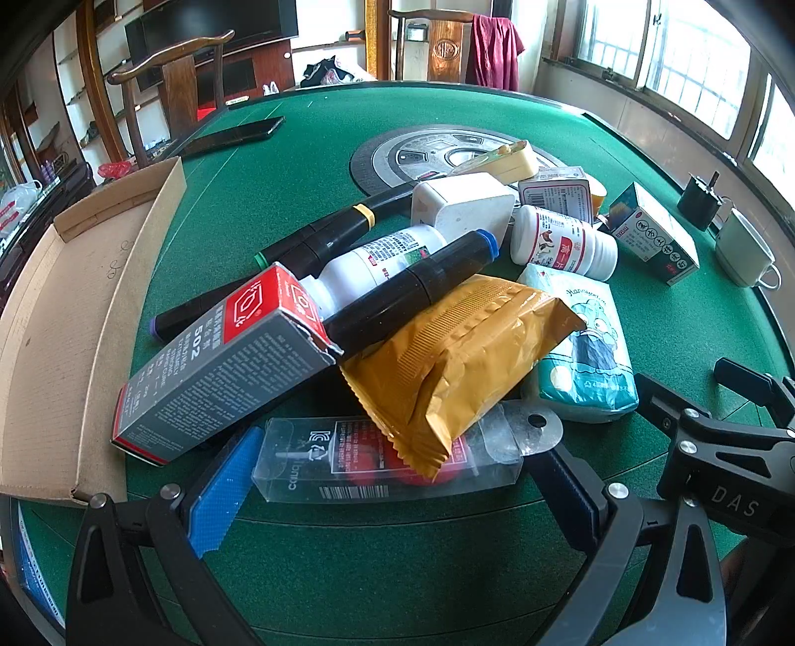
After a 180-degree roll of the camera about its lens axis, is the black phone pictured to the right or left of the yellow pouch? Right
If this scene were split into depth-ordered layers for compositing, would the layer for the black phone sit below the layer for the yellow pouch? Yes
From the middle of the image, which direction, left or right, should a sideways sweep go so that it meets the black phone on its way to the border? Left
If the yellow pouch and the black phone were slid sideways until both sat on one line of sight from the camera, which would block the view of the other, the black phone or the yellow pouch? The yellow pouch
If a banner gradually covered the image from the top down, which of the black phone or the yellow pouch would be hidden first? The black phone
